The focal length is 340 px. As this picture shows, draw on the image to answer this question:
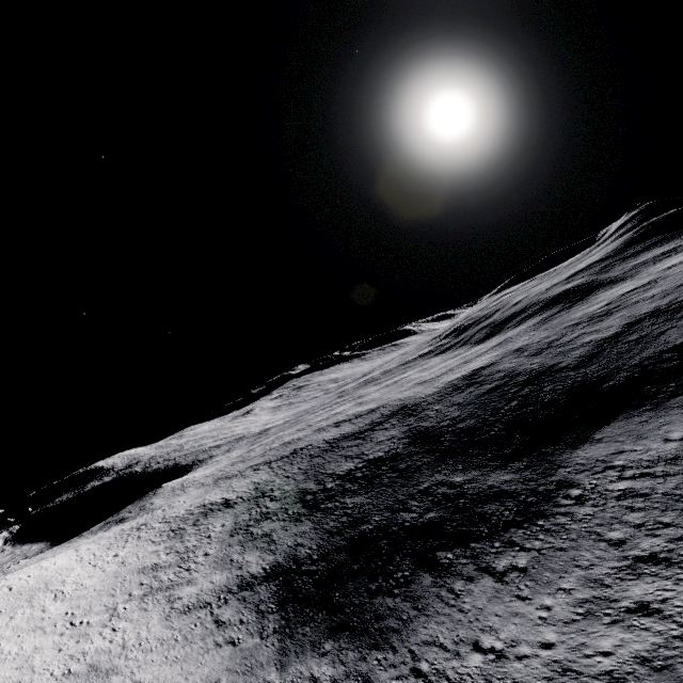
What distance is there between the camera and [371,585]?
3347 centimetres

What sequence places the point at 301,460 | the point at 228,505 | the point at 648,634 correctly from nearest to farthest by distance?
the point at 648,634 < the point at 228,505 < the point at 301,460

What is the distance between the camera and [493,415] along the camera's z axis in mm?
51438

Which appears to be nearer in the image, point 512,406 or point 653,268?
point 512,406

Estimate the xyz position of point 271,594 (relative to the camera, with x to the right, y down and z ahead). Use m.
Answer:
(-7.90, 28.64, 38.59)

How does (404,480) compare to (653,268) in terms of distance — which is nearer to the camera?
(404,480)

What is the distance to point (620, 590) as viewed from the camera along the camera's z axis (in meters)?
20.1

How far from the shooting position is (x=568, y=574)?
23266 millimetres

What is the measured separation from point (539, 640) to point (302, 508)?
1554 inches

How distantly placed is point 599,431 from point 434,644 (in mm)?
26045

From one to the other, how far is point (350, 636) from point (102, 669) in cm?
2566

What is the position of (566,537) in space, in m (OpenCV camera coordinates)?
(17.25, 15.03, 26.22)

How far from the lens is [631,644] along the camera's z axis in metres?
17.3

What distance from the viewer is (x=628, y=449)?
101 ft

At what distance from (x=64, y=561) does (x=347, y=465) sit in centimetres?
5080

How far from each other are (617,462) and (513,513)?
395 inches

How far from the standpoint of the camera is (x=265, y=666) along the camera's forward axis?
99.8ft

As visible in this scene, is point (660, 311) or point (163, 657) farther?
point (660, 311)

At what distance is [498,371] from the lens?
6781 centimetres

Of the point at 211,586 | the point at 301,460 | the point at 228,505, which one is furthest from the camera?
the point at 301,460

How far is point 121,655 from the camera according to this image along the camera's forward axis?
3509 cm

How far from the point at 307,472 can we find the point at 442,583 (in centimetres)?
4221

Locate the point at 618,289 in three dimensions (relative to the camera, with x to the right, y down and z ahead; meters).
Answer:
(61.78, -11.55, 76.19)
